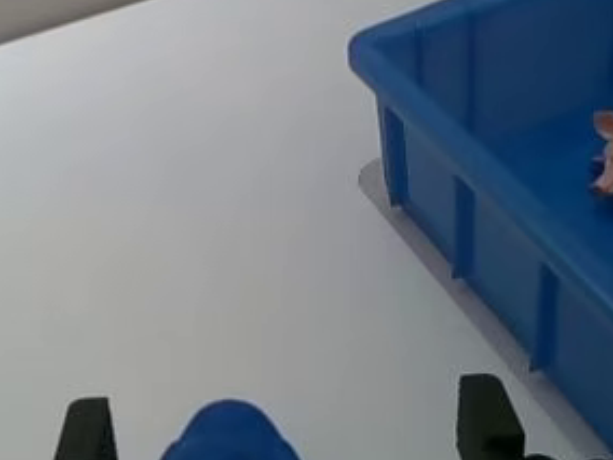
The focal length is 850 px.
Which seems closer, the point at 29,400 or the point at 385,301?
the point at 29,400

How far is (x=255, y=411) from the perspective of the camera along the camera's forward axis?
0.835 ft

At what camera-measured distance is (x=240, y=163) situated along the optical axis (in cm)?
37.7

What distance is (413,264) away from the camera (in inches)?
12.94

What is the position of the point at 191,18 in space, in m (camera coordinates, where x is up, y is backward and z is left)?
(0.119, -0.468, 0.065)

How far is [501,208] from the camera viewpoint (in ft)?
0.793

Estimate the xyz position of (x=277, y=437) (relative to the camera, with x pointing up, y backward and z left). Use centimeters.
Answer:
(-5.8, -25.0, 0.9)

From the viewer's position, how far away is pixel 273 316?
0.316 m

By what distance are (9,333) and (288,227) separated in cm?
11.5

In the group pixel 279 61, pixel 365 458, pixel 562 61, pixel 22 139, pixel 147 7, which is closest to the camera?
pixel 365 458

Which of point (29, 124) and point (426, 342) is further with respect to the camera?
point (29, 124)

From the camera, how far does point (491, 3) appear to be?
0.315 metres

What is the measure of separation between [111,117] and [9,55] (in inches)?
3.83

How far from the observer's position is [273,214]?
0.354m

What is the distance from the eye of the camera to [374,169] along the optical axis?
1.214 ft

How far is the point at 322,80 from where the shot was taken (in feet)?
1.371

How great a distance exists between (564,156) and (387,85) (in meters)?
0.098

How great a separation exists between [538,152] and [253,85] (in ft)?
0.471

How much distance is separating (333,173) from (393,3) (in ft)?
0.463

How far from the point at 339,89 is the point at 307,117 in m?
0.027

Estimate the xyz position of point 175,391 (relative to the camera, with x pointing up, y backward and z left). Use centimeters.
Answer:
(-5.4, -29.4, 4.5)

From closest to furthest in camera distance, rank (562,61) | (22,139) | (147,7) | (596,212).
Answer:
(596,212) → (562,61) → (22,139) → (147,7)
